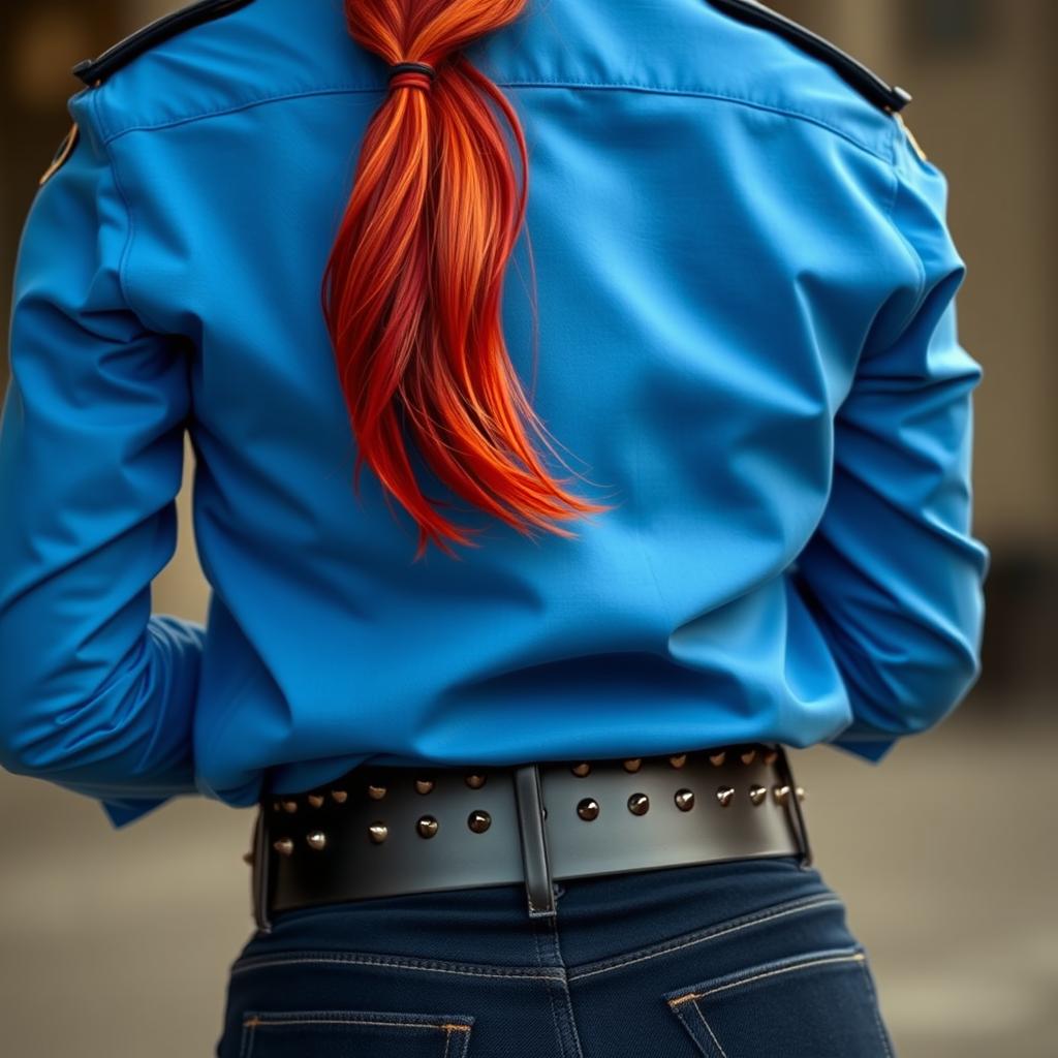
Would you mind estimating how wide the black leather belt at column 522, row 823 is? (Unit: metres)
0.07 m
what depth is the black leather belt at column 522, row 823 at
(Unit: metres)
1.28 m
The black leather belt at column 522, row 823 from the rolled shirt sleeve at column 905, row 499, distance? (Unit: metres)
0.31 m
